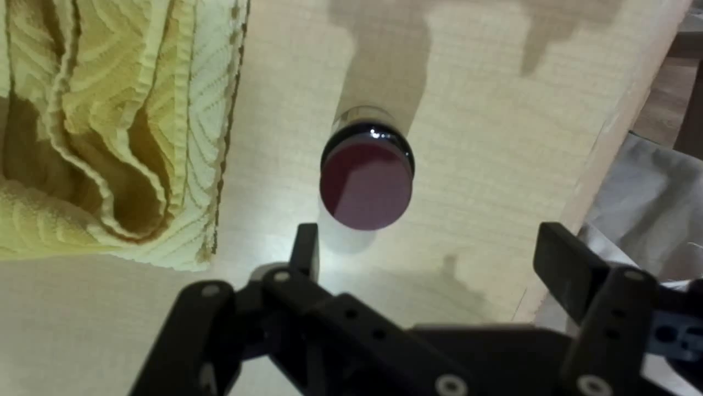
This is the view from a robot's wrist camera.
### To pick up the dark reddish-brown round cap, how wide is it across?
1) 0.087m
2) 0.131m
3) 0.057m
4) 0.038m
4

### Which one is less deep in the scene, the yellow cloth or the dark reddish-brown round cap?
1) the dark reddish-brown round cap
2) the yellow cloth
1

